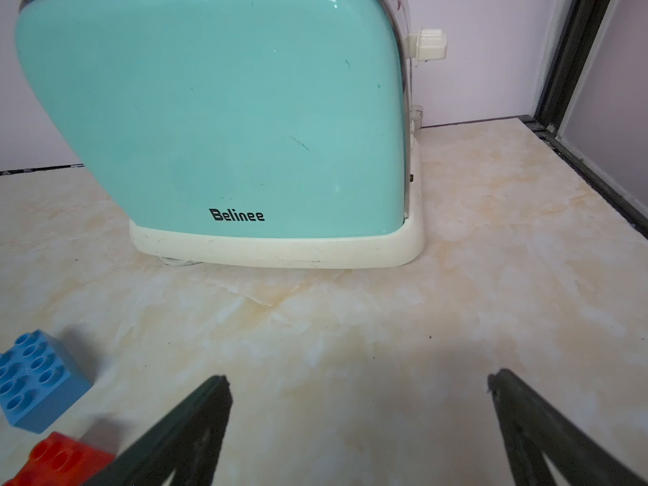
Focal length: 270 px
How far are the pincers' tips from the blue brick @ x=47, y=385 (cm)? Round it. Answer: 22
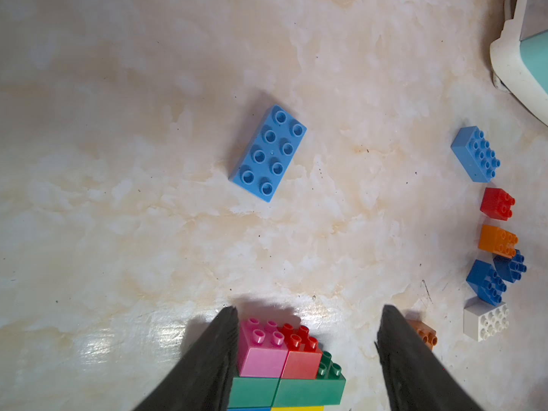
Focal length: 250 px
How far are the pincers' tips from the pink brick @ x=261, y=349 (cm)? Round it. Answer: 11
